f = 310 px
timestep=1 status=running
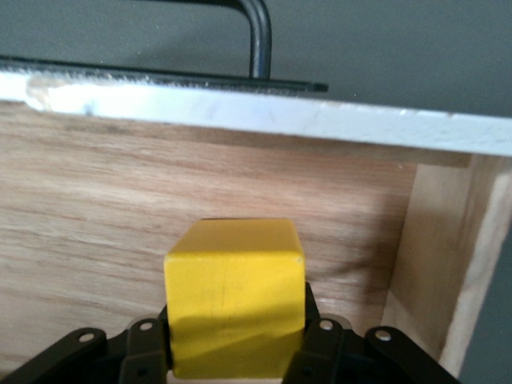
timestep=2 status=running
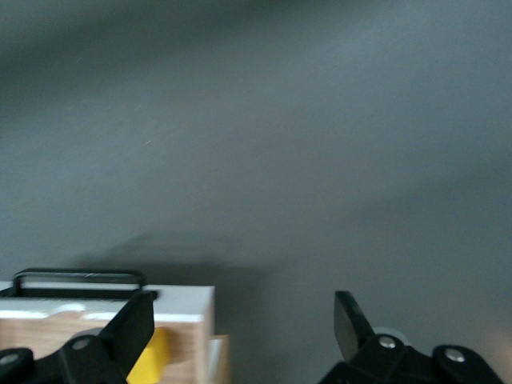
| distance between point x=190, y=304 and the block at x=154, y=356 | 89mm. |
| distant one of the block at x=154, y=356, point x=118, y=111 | Point x=118, y=111. |
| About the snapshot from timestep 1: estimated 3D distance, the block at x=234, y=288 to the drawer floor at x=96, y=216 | 96mm. |
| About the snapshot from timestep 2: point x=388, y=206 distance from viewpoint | 519mm. |
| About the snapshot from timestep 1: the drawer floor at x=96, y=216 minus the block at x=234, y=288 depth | 51mm. |
